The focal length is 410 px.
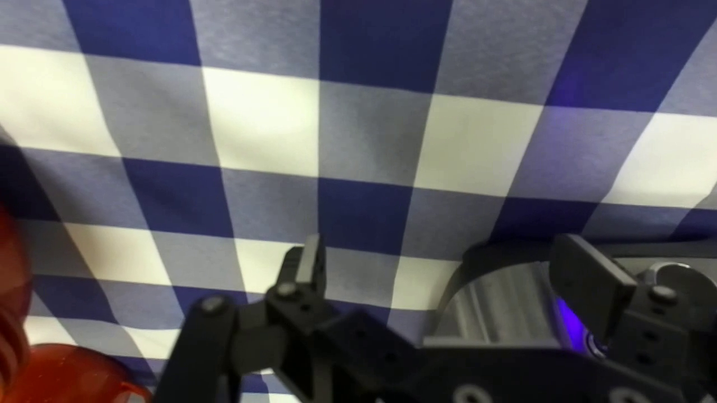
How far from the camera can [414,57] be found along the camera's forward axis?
0.458 feet

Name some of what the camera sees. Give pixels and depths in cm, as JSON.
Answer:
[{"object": "cloth", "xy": [369, 134], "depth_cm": 16.1}]

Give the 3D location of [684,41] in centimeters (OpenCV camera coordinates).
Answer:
(10.5, -5.3, 13.4)

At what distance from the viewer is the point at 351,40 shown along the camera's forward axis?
136 mm

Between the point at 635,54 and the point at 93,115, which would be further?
the point at 93,115

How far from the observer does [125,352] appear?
28.8 cm

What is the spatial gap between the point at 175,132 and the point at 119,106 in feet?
0.069

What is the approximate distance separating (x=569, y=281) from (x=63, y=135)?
203 mm

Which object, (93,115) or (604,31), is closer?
(604,31)

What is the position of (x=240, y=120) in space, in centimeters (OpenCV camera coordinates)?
(-4.6, -3.2, 15.8)

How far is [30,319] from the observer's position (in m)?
0.261

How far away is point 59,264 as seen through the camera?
222 millimetres

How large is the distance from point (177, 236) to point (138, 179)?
3.7cm

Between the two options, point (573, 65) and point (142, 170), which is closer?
point (573, 65)

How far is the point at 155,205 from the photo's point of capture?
0.191 m

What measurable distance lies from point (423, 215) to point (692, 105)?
0.108 m

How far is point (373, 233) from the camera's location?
198 mm

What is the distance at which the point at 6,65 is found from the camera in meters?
0.146
